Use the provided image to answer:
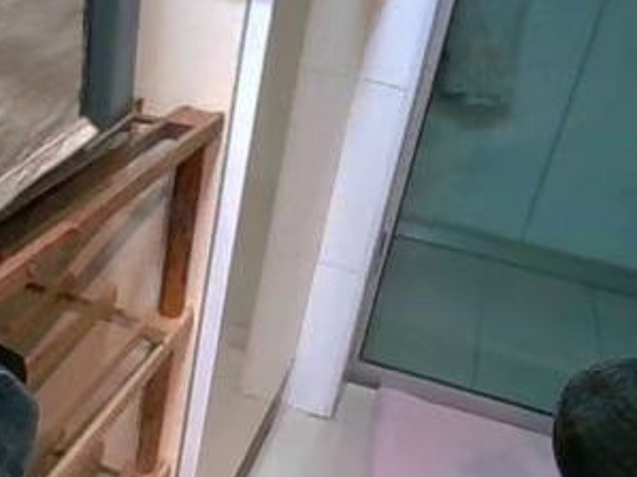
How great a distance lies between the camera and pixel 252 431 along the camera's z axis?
3.600ft

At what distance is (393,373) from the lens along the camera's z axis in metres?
1.422

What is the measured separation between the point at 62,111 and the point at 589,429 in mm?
399

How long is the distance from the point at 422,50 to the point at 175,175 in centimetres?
51.8

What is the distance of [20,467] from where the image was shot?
93 mm

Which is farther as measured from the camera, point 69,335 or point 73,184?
point 69,335

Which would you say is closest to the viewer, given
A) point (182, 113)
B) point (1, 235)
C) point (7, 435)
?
point (7, 435)

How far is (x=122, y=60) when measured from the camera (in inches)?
21.07

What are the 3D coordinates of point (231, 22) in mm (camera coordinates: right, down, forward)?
(-69, -165, 678)

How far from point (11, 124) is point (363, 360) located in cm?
111.1

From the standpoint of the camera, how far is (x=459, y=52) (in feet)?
4.195

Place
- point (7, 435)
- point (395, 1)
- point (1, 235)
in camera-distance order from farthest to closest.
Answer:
point (395, 1), point (1, 235), point (7, 435)

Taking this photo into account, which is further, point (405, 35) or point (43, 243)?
point (405, 35)

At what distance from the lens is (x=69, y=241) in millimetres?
456

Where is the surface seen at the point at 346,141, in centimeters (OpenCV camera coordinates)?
(3.3, -12.6, 116.3)

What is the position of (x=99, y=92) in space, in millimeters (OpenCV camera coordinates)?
(-129, -85, 501)

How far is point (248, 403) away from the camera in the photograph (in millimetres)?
1016

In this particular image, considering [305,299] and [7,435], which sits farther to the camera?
[305,299]

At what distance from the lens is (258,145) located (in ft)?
2.440

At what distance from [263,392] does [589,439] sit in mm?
1015

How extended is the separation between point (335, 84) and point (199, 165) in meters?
0.337

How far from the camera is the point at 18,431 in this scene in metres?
0.092

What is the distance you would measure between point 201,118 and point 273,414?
0.704 metres
